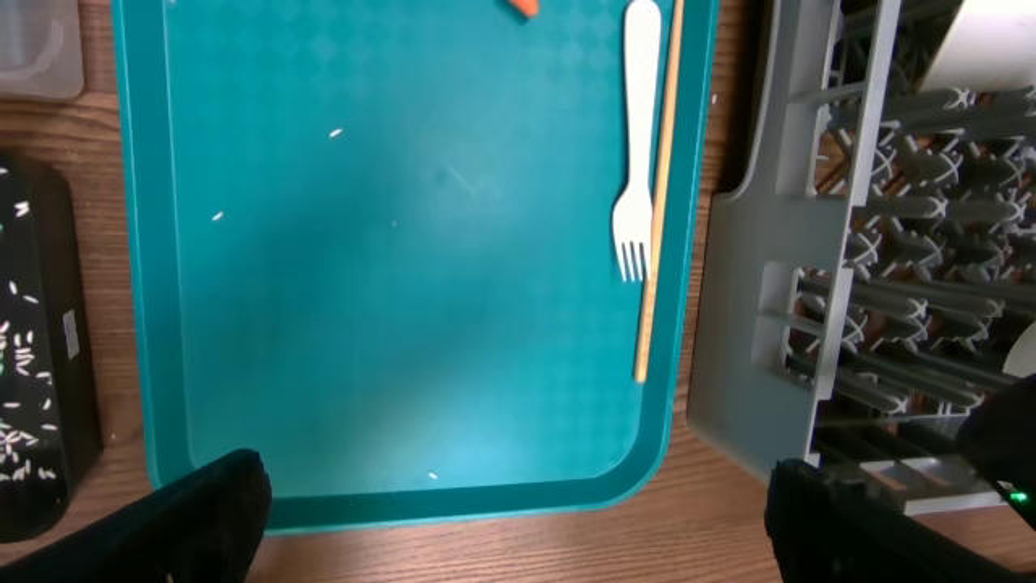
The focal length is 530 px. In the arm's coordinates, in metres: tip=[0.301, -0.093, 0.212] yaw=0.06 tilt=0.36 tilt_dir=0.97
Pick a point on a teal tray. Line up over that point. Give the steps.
Teal tray: at (386, 306)
Spot straight below the gripper: (432, 287)
Error right in the picture ≈ -0.026 m
Error up in the picture ≈ -0.010 m
Picture right, in the arm's axes = (cos(yaw), sin(yaw)) = (cos(0.06), sin(0.06)) = (0.998, 0.060)
Picture up, in the arm's axes = (-sin(yaw), cos(yaw)) = (-0.060, 0.998)
Move = error right * picture right + error up * picture up = -0.026 * (0.998, 0.060) + (-0.010) * (-0.060, 0.998) = (-0.025, -0.012) m
Target = tip + move = (0.301, -0.093) + (-0.025, -0.012) = (0.276, -0.105) m
Length of the move = sqrt((-0.025)^2 + (-0.012)^2) = 0.028 m
Already lined up (within 0.02 m)? 0.028 >= 0.02, so no
